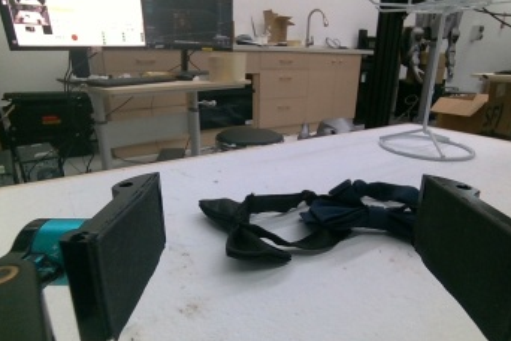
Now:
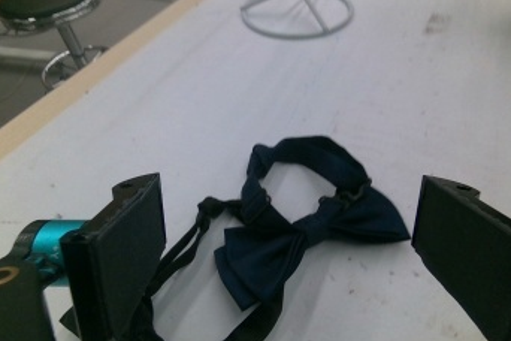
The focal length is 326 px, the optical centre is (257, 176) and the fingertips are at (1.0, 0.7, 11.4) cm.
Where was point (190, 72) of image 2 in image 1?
[328, 155]
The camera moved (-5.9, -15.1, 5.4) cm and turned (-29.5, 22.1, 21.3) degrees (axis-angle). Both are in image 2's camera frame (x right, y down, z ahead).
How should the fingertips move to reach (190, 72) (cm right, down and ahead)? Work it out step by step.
Same point in image 1: (328, 155)
Lens distortion: small
With the camera's turn undone = (328, 155) rotated by (29.5, -22.1, -21.3) degrees = (150, -40)
Disparity in y = -40 - 72 = -112 px
Pixels from centre = -40 - 176 = -216 px
Depth = (focal length * move down - pixels from centre * move ahead) / disparity = (326 * (-15.1) - (-216) * 5.4) / (-112) = (-4922.6 - (-1166.4)) / (-112) = -3756.2 / (-112) = 33.5 cm
Right of the camera = (x - centre x) * depth / focal length = (190 - 257) * 33.5 / 326 = -6.9 cm
Down from the camera = (y - centre y) * depth / focal length = (72 - 176) * 33.5 / 326 = -10.7 cm
From the fingertips = (right, down, depth) - fingertips = (-6.9, -10.7, 33.5) - (1.0, 0.7, 11.4) = (-7.9, -11.4, 22.1) cm
Between the fingers? no
